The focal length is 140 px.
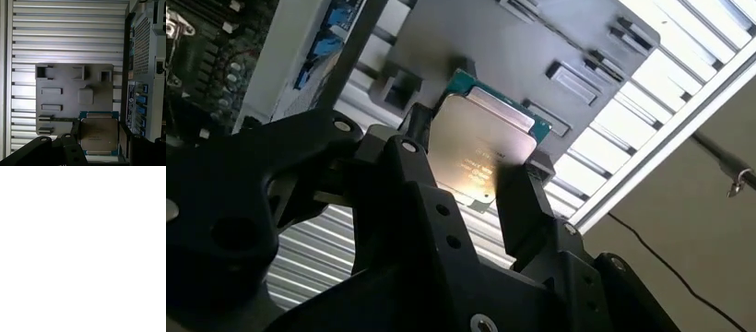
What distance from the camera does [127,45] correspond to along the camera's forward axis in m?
0.359

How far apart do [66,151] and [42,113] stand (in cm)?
32.4

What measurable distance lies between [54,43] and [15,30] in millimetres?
118

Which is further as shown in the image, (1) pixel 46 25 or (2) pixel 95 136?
(1) pixel 46 25

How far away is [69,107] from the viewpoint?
1.278 feet

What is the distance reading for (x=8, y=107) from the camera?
1.342ft

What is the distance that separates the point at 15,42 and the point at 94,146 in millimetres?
375

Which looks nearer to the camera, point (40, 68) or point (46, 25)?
point (40, 68)

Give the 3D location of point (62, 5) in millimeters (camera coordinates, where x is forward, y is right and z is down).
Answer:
(388, -57, -219)

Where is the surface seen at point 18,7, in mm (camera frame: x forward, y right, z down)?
(398, -184, -217)

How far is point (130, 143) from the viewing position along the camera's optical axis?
105 millimetres

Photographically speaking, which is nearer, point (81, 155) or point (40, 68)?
point (81, 155)

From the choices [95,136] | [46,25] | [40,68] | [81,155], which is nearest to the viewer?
[81,155]

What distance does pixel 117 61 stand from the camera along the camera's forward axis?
38.1 cm

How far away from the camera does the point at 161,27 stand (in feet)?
0.724

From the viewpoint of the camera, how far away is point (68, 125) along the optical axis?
0.391m

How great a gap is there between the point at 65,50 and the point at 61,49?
0.013m

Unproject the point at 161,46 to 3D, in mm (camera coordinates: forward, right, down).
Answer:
(207, 123, -57)

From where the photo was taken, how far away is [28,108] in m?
0.406

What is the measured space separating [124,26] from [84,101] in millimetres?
256

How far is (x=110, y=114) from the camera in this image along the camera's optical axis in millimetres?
162

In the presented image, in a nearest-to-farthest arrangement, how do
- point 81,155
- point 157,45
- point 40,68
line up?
point 81,155, point 157,45, point 40,68

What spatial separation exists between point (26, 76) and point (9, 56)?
2.97 inches
